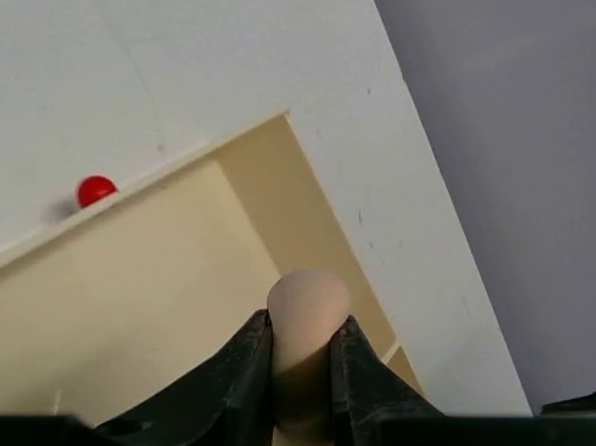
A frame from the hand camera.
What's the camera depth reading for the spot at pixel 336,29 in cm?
51.5 centimeters.
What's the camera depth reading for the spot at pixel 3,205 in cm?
27.6 centimeters.
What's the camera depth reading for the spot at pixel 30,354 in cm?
26.5 centimeters.
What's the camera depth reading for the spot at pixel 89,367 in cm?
28.3 centimeters.
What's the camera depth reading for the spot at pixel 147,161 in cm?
33.9 centimeters.
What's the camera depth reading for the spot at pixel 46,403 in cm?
26.5 centimeters.
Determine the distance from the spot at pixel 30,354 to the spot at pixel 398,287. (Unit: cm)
My estimate is 31.9 centimeters.
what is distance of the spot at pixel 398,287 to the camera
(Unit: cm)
It's 50.1 centimeters away.
